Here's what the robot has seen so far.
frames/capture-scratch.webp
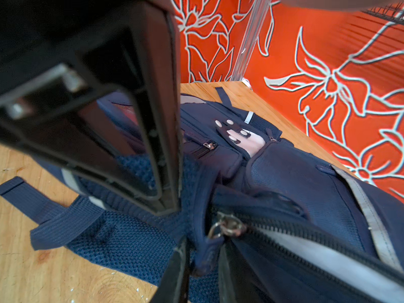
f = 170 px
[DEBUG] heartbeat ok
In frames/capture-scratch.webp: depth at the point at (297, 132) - 50 centimetres.
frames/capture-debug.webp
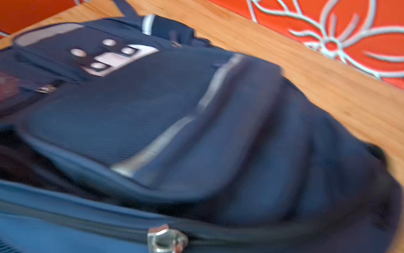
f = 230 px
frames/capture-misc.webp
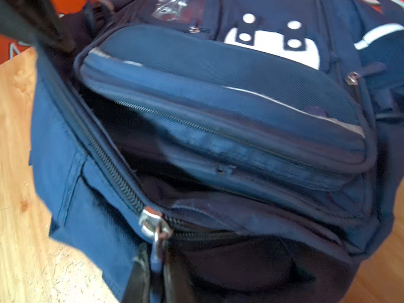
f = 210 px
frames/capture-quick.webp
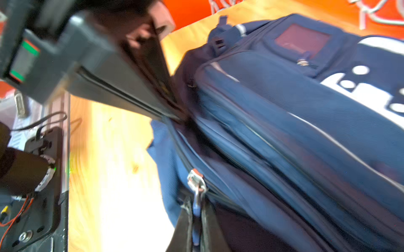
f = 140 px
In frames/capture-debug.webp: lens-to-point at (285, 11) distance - 48 centimetres.
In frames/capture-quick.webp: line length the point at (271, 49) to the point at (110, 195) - 37 centimetres.
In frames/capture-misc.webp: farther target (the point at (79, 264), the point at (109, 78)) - The point at (79, 264).
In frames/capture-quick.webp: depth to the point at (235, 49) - 28 centimetres.
